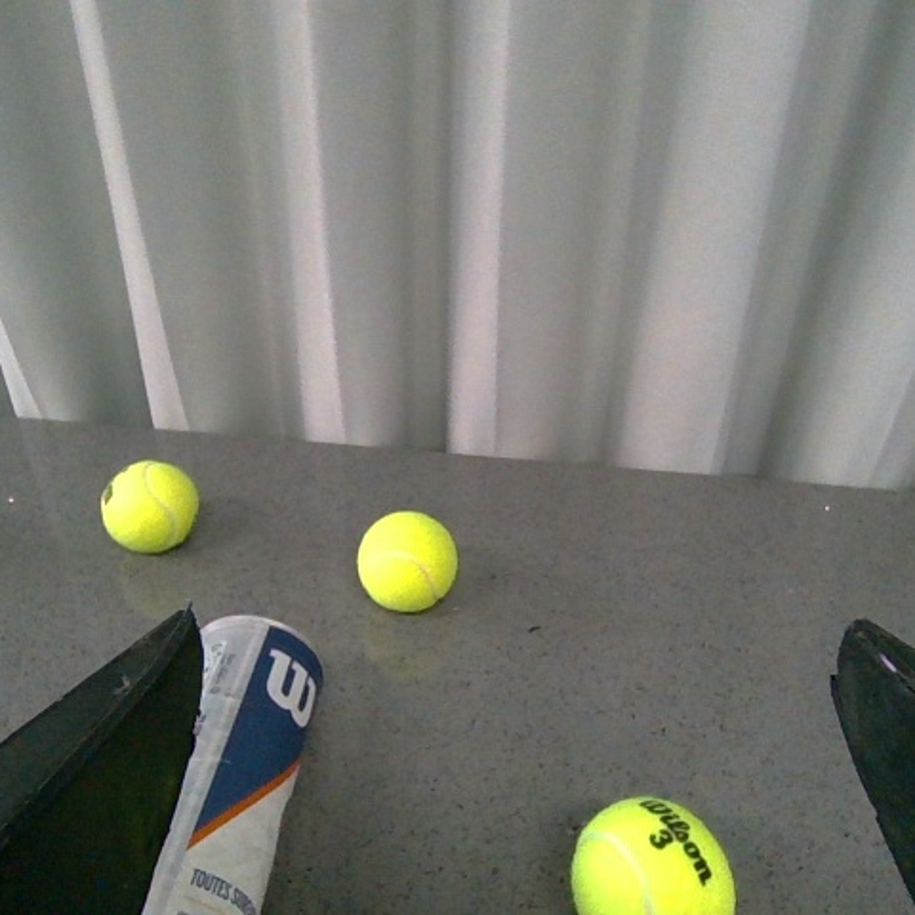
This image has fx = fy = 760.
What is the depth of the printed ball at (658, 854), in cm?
31.7
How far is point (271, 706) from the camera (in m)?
0.366
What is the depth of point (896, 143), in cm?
55.2
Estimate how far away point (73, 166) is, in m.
0.638
